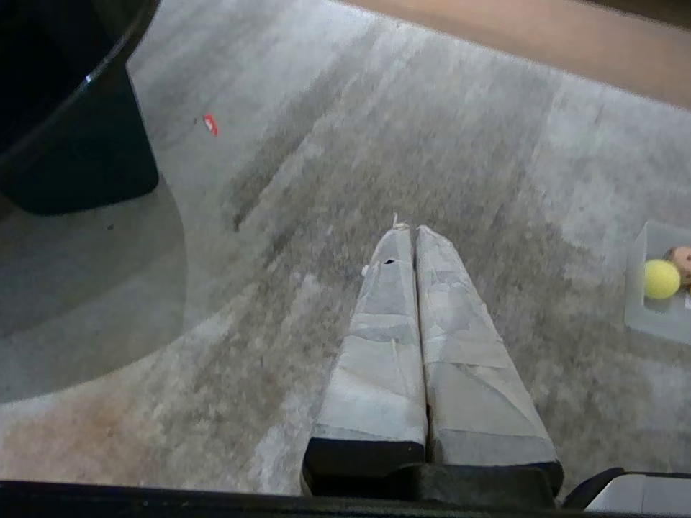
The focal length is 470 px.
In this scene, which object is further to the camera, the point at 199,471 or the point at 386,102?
the point at 386,102

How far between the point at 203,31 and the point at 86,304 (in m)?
0.735

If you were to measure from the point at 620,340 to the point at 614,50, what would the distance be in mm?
760

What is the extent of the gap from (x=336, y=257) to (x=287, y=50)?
58.4 cm

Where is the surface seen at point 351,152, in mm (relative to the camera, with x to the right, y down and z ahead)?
(13, -211, 930)

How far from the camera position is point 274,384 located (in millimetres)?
699

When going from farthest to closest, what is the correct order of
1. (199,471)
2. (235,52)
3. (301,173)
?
1. (235,52)
2. (301,173)
3. (199,471)

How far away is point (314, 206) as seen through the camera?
2.839 feet

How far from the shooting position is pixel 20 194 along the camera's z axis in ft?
2.625

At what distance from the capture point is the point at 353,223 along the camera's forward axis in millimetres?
843

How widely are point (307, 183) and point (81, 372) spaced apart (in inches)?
19.25

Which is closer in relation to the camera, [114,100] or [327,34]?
[114,100]

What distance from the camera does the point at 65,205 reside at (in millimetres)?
846

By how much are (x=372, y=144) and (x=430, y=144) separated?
0.116m

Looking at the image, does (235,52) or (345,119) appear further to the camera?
(235,52)

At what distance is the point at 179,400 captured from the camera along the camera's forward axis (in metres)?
0.692

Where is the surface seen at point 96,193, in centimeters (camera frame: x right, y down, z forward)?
(-43.9, -11.6, 84.1)

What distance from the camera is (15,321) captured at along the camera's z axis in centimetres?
76.7

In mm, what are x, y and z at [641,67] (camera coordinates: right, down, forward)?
(692, -447, 1052)

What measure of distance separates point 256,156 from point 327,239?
0.245m

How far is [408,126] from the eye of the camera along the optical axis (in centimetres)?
96.4

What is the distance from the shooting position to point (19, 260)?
0.825 m

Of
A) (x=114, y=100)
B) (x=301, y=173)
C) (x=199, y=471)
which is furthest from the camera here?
(x=301, y=173)
